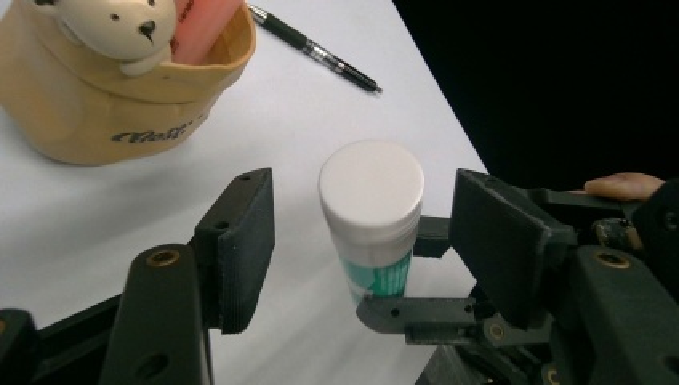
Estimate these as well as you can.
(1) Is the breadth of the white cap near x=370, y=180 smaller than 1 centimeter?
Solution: No
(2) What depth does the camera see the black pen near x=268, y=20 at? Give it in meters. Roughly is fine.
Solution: The depth of the black pen near x=268, y=20 is 0.27 meters.
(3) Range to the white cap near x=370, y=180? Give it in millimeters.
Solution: Seen from the camera, the white cap near x=370, y=180 lies at a depth of 88 millimeters.
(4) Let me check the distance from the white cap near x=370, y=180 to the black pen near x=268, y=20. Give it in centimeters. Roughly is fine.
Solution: Taking depth into account, the white cap near x=370, y=180 and the black pen near x=268, y=20 are 23 centimeters apart.
